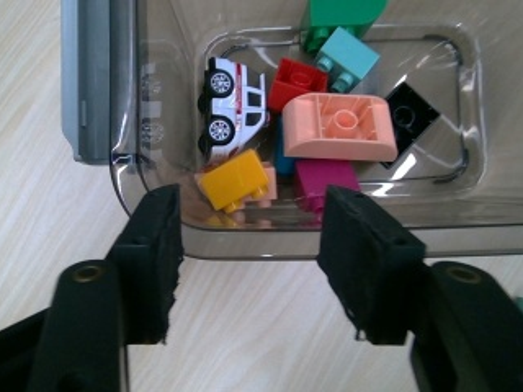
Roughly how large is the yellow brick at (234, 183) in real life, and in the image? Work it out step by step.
Actual size ≈ 3.6 cm
Edges: (206, 197), (263, 169)
Size in pixels = √((263 − 206)² + (197 − 169)²) = 64 px
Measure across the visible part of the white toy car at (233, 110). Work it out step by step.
Actual size ≈ 5.4 cm
Edges: (232, 151), (236, 62)
Size in pixels = √((236 − 232)² + (151 − 62)²) = 89 px
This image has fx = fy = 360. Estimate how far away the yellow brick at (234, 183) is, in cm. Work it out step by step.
Depth = focal length × actual size / size in pixels = 360 × 3.6 / 64 = 20.2 cm
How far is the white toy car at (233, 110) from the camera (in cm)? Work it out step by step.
Depth = focal length × actual size / size in pixels = 360 × 5.4 / 89 = 21.8 cm
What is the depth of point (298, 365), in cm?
24.3
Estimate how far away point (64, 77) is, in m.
0.134
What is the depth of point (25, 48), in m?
0.259
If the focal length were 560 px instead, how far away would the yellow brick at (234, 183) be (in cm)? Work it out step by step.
Depth = focal length × actual size / size in pixels = 560 × 3.6 / 64 = 31.5 cm
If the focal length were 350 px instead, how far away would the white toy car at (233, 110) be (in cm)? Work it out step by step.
Depth = focal length × actual size / size in pixels = 350 × 5.4 / 89 = 21.2 cm
